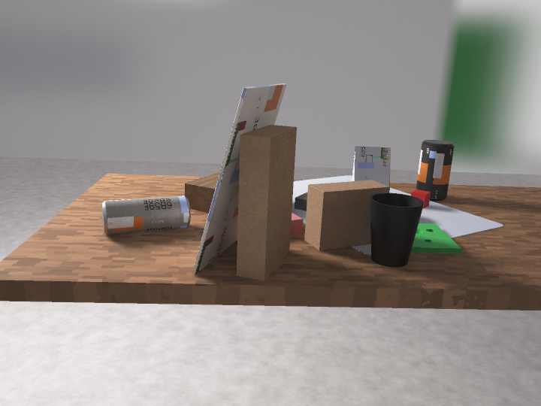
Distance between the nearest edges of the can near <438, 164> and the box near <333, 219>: 28.4 cm
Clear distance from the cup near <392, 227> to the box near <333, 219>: 2.6 cm
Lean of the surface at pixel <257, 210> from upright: 0°
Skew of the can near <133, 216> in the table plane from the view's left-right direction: 22°
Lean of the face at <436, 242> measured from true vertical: 89°
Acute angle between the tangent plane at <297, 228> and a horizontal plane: 90°
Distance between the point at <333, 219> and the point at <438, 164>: 40.0 cm
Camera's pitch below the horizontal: 16°
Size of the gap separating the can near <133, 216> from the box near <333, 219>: 18.7 cm
